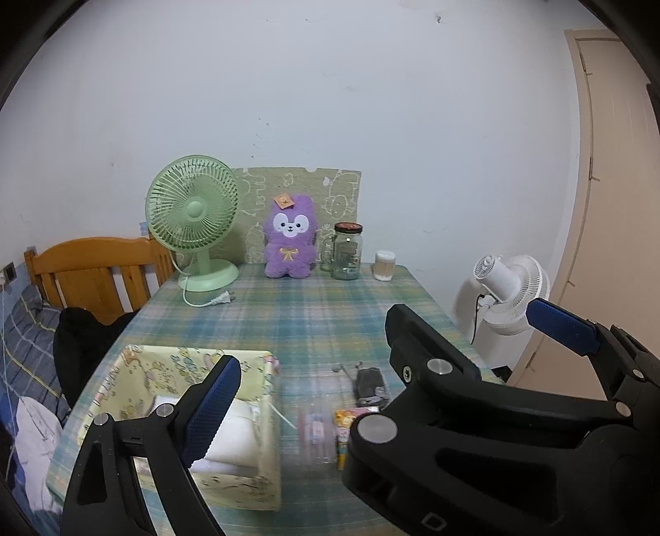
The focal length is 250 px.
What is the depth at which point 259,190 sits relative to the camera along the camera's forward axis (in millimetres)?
651

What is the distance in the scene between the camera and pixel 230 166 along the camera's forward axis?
60.4cm

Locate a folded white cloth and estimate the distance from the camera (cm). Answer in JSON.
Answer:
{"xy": [231, 441], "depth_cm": 21.0}

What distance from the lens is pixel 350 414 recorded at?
0.257 m

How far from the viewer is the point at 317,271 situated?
0.713 meters

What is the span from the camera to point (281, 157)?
615 millimetres

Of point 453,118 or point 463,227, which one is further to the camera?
point 463,227

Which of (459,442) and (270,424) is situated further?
(270,424)

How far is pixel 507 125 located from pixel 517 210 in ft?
1.105

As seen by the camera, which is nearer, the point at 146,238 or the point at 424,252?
the point at 146,238

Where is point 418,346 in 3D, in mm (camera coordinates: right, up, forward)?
(29, -20, 82)

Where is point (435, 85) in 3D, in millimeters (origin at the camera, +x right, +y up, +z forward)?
(314, 620, 539)

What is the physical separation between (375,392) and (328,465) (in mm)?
109

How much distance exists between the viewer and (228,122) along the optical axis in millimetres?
541

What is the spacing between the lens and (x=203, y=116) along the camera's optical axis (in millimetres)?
516

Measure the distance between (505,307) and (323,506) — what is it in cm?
77.9

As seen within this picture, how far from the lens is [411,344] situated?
83mm

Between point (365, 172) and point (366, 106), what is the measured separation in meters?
0.200
